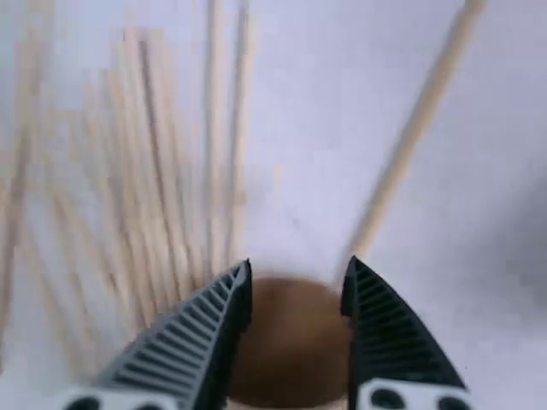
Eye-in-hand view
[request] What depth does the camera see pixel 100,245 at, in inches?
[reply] I'd say 7.8 in.
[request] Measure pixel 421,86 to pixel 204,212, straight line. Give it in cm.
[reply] Just about 11.3 cm.
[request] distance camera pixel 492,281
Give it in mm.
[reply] Its depth is about 187 mm.
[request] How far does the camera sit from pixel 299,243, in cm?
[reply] Close to 18.8 cm.
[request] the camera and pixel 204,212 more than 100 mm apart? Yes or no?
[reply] yes
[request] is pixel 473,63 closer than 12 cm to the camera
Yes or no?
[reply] no
